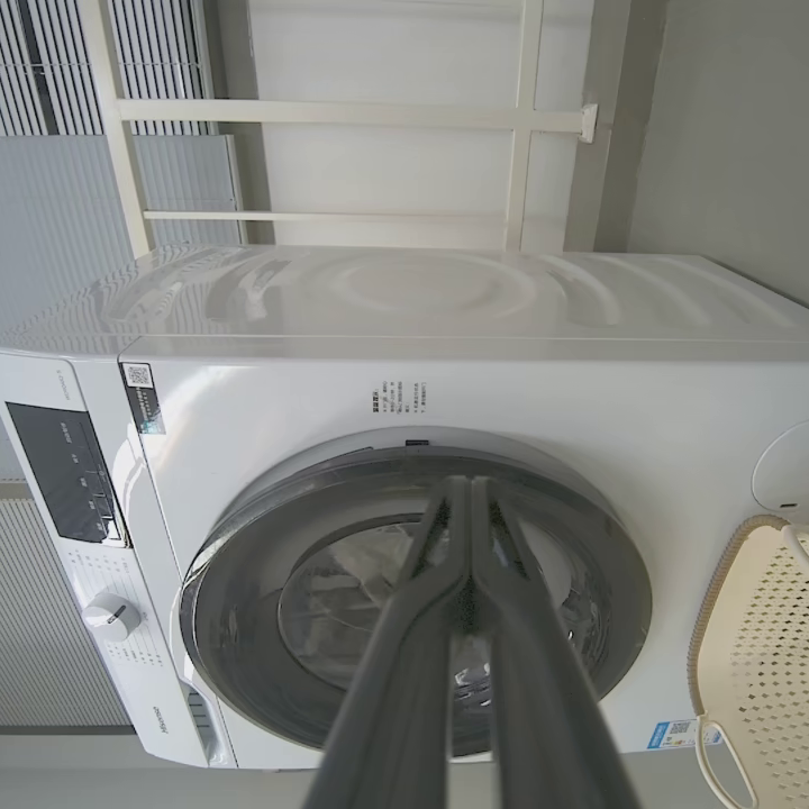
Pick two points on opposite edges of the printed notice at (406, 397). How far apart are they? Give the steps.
Physical size ≈ 4.6 cm
Edge pixels: (371, 397), (427, 397)
Size in the image = 427 − 371 = 56 px
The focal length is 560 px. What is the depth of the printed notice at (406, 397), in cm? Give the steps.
Depth = focal length × physical size / size in the image = 560 × 4.6 / 56 = 46.0 cm
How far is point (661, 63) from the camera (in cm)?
99.9
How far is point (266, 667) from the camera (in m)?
0.566
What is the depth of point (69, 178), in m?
1.064
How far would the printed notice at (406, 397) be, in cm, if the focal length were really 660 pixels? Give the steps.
Depth = focal length × physical size / size in the image = 660 × 4.6 / 56 = 54.2 cm
